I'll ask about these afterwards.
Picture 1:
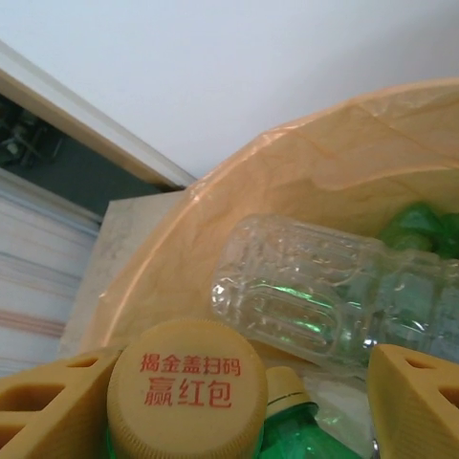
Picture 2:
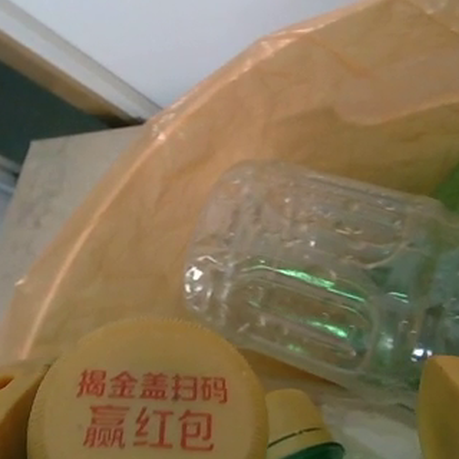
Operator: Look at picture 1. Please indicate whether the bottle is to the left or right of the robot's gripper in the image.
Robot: Right.
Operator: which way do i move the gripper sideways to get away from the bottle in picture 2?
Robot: Left.
